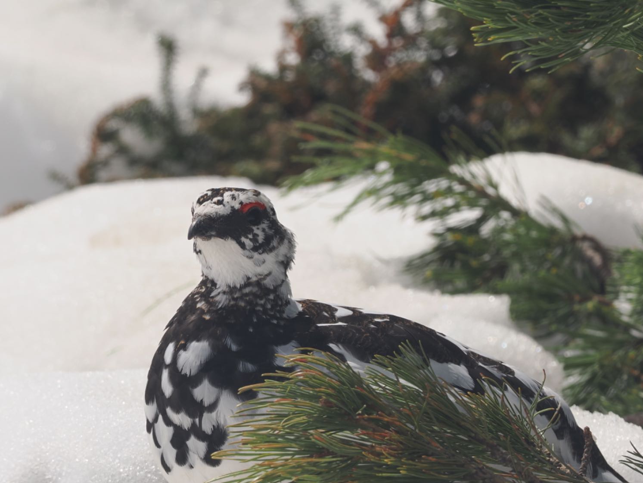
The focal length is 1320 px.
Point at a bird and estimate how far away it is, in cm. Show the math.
Location: (258, 346)
Endpoints: (177, 311), (611, 481)
Span in the image = sqrt((611 - 177)^2 + (481 - 311)^2) = 466 px
Real span: about 25.5 cm
Distance from the camera = focal length * real span / span in the image = 1320 * 25.5 / 466 = 72.2 cm
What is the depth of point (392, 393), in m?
0.641
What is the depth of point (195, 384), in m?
0.704
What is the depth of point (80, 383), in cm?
94.2
